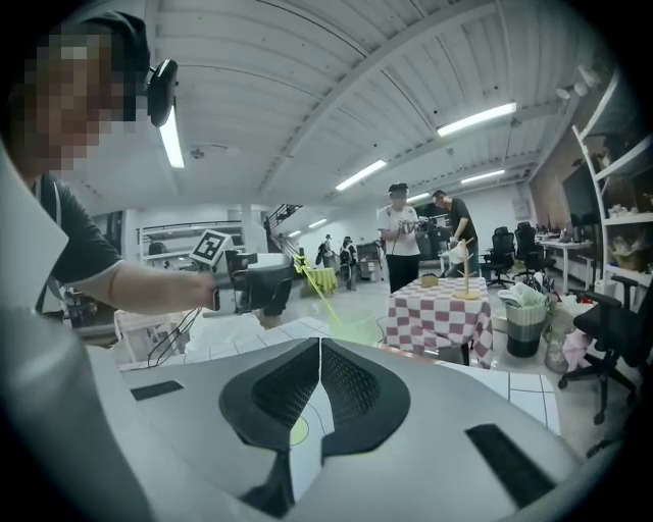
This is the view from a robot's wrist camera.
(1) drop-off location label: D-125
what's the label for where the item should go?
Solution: the item should go to D-125.
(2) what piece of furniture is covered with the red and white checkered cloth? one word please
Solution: table
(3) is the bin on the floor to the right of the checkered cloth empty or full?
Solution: the bin looks full, with stuff piled up to the top.
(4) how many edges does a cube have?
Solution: a cube has 12 edges.
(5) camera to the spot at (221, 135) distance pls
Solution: approximately 1.60 metres
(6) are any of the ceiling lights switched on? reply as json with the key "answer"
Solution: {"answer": "yes"}
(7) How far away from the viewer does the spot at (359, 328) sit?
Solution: approximately 0.24 metres
